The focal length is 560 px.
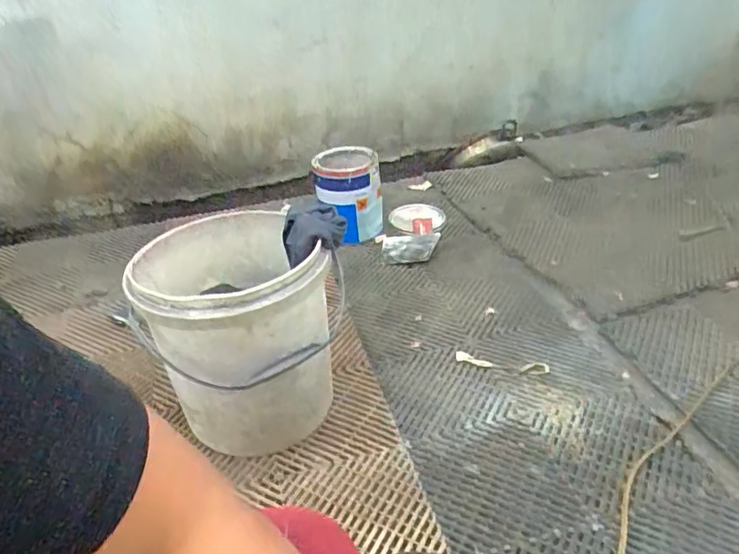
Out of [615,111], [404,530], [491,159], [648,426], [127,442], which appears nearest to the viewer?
[127,442]

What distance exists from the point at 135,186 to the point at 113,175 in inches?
2.60

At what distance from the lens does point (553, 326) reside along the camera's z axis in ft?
3.62

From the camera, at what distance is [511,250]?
1.34 m

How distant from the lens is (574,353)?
104.2 centimetres

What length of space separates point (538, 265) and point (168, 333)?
850 millimetres

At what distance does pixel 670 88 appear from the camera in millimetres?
1895

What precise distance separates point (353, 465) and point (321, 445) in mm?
69

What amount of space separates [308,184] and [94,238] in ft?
2.10

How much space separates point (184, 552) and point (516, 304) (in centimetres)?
97.8

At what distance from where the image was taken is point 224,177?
167.5 cm

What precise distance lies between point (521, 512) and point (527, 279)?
1.929ft

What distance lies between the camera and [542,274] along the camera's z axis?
1.26m

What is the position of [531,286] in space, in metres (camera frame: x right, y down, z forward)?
(0.346, 0.020, 1.216)

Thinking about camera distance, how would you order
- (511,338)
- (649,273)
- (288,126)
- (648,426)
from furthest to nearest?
(288,126)
(649,273)
(511,338)
(648,426)

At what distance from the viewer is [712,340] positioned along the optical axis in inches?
40.12

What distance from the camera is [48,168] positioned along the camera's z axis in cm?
156.3

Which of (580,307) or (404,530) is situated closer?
(404,530)

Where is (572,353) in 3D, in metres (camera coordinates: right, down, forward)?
(0.370, 0.140, 1.043)

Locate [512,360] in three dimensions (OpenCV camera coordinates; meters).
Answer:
(0.258, 0.151, 1.023)

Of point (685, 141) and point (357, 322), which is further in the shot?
point (685, 141)

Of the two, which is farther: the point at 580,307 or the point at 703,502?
the point at 580,307

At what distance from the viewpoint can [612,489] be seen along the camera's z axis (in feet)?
2.62
